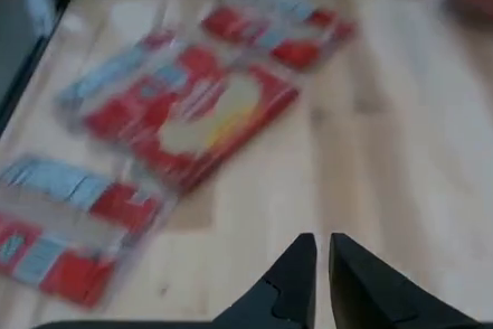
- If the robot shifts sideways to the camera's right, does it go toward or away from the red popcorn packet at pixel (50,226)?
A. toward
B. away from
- B
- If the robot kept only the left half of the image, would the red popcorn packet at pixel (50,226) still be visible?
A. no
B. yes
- B
